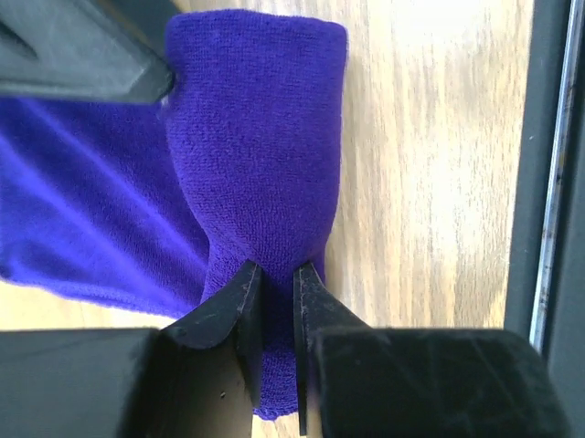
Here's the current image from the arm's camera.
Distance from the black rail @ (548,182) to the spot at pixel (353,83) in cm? approximately 9.7 centimetres
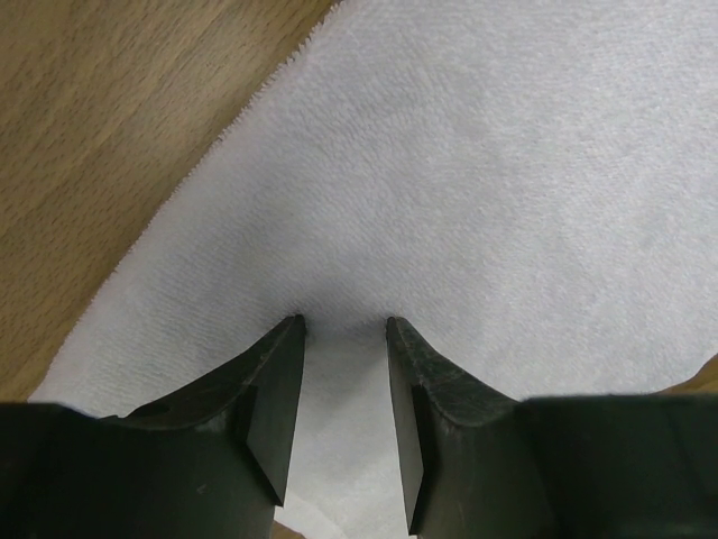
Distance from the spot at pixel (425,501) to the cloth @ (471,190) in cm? approximately 9.1 centimetres
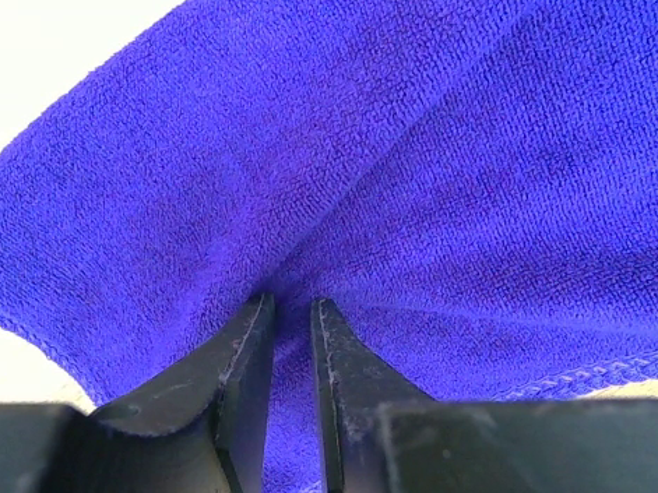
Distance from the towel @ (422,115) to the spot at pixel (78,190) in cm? approximately 8.9 centimetres
